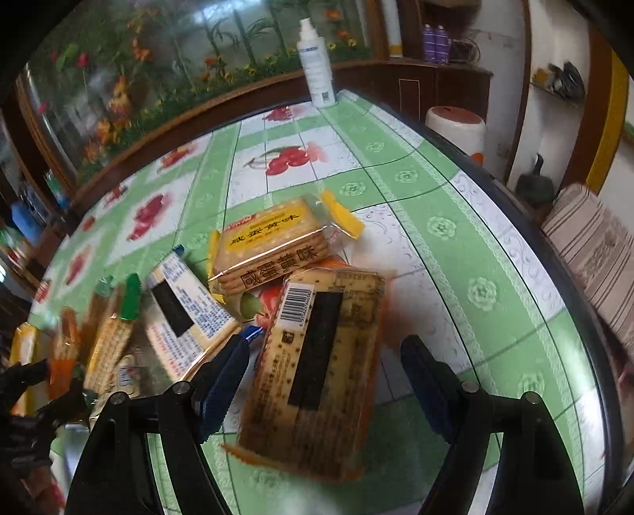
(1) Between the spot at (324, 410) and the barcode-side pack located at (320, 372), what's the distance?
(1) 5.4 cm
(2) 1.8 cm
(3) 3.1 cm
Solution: 2
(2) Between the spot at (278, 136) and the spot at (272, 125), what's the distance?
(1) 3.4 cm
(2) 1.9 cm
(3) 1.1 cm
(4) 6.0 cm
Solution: 4
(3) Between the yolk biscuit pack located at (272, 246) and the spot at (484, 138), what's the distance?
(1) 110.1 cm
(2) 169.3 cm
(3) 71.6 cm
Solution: 1
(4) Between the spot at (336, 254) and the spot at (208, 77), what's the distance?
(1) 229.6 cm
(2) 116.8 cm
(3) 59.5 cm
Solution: 2
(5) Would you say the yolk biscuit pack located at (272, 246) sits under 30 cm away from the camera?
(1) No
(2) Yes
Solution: 2
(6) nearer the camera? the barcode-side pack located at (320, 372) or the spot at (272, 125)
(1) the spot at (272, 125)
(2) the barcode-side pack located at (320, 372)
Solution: 2
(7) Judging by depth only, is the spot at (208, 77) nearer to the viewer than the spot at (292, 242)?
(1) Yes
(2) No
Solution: 2
